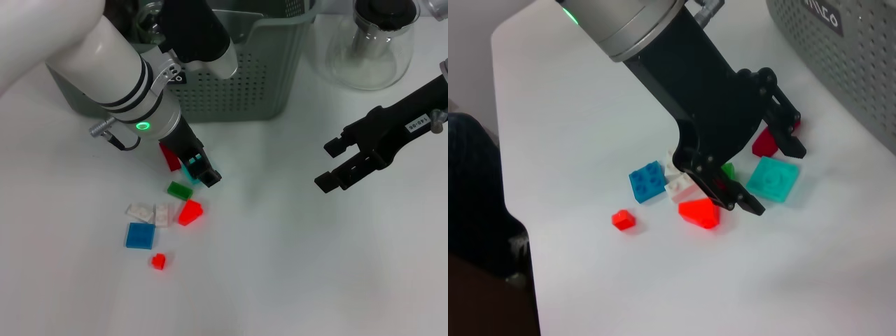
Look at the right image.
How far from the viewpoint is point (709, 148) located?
0.25 metres

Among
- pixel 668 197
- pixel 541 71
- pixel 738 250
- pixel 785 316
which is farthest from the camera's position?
pixel 541 71

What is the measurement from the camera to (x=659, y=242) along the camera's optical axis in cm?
36.6

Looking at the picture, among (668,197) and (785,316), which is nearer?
(785,316)

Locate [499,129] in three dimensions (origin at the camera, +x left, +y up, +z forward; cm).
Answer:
(22.7, 5.2, 55.1)

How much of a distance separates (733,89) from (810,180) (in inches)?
5.21

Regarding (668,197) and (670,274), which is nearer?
(670,274)

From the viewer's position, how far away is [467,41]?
745 millimetres

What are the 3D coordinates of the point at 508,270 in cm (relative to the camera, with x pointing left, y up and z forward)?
(48.5, -29.1, 123.6)

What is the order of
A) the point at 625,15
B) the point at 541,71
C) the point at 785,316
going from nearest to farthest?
the point at 625,15 → the point at 785,316 → the point at 541,71

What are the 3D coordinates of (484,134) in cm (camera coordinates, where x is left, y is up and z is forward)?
(55.4, 10.1, 123.7)

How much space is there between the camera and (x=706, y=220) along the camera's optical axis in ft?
1.12

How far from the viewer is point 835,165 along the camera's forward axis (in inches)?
13.19

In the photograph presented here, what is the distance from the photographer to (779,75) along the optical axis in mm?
405

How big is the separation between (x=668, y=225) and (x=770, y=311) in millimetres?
114

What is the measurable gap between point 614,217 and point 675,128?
0.364 feet

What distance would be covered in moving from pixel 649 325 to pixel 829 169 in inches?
7.33

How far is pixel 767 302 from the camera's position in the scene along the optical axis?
0.995 feet

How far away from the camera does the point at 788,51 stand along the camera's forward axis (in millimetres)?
416

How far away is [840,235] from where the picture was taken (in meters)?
0.31

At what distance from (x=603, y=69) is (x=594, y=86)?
0.03m

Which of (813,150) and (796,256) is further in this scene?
(813,150)

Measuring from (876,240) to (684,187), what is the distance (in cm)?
15.6
